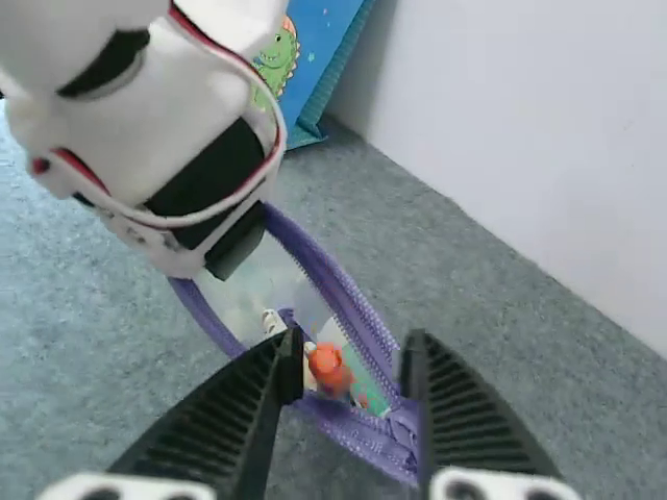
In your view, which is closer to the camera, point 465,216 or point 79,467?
point 79,467

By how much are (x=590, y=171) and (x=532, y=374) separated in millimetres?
175

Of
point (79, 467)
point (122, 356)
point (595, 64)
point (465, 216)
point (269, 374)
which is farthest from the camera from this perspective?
point (465, 216)

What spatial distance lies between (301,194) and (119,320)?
205mm

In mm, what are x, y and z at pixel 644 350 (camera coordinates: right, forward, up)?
(261, 408, -86)

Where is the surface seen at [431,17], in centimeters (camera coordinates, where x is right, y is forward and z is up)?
(8.3, 44.1, 21.8)

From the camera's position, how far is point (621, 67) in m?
0.35

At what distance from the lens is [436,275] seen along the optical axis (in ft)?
1.39

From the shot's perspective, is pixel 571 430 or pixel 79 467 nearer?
pixel 79 467

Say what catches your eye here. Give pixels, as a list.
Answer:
- zipper (355, 310)

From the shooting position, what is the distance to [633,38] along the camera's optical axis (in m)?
0.34

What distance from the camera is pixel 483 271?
439 millimetres

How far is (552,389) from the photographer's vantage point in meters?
0.36

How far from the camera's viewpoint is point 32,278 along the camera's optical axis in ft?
1.14

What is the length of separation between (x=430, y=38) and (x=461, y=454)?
443 millimetres

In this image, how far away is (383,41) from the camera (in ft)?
1.61

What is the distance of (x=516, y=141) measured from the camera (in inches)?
16.90

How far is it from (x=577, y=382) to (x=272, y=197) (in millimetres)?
309
